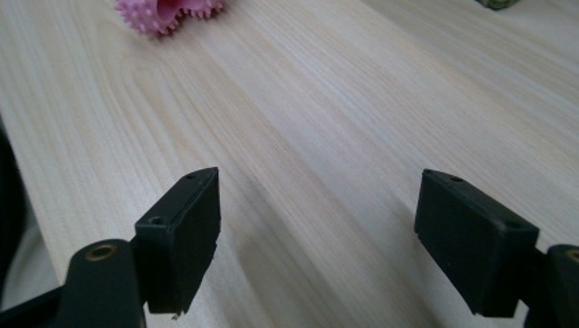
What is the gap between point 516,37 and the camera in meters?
0.14

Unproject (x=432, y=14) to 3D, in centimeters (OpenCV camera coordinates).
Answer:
(7.3, -7.6, 15.0)

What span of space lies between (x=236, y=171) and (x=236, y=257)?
1.40 inches

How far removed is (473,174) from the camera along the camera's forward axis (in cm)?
11.6

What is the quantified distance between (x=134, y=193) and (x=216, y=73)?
7.0 centimetres

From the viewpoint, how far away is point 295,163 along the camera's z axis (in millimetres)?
126

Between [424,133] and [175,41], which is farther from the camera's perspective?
[175,41]

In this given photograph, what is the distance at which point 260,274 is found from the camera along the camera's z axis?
0.360 ft

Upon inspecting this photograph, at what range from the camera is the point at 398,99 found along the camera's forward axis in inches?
5.22

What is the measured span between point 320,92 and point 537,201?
0.10 metres

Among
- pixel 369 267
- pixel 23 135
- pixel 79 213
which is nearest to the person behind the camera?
pixel 369 267

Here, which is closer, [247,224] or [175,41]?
[247,224]

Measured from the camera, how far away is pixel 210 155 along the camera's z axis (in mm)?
132

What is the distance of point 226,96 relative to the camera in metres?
0.14

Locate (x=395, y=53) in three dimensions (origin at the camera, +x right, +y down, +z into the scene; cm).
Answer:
(5.1, -5.3, 14.3)

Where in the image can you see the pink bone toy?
(167,12)

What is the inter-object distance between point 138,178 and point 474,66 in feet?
0.53

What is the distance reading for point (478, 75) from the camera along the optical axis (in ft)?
0.44
